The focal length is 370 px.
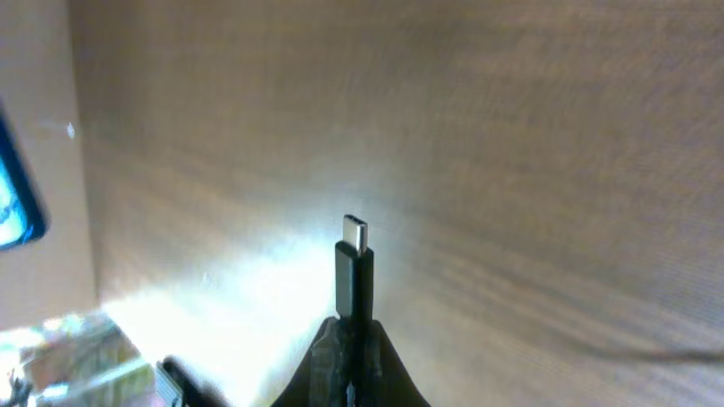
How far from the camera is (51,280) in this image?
2.406ft

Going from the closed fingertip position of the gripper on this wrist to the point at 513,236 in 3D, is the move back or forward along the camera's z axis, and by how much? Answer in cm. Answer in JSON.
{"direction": "forward", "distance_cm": 12.2}

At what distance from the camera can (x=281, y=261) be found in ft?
1.19

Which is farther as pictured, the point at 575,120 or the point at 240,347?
the point at 240,347

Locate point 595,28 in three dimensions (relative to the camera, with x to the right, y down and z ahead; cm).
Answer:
(11.6, -8.5, 17.7)

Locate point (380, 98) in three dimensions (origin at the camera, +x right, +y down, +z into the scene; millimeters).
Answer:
(16, -74, 262)

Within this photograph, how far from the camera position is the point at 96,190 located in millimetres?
703

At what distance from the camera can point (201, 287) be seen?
47.8 centimetres

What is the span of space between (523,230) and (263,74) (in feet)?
0.86

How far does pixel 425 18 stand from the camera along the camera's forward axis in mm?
232

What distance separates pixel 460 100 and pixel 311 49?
13.9 cm

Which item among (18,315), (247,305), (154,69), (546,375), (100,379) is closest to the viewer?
(546,375)

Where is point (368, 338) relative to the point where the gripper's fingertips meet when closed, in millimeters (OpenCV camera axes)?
(2, -5, -15)

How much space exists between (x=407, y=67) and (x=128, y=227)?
0.58 meters

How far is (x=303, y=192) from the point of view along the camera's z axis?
1.073ft

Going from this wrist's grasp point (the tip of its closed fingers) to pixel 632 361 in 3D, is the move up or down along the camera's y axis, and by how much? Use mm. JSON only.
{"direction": "down", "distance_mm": 47}

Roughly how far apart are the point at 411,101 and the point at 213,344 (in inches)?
16.31

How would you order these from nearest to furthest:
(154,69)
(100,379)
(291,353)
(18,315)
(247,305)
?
(291,353), (247,305), (154,69), (18,315), (100,379)

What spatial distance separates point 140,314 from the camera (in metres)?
0.65

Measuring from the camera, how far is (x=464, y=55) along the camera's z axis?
8.67 inches

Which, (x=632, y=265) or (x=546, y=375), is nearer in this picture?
(x=632, y=265)

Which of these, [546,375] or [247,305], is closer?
[546,375]

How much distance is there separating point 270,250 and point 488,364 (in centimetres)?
22.5

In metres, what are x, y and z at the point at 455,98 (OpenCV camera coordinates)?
(0.060, -0.064, 0.227)

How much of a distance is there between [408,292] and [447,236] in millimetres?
55

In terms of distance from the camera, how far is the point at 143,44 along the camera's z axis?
491 millimetres

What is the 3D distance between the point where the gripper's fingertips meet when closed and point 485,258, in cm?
15.6
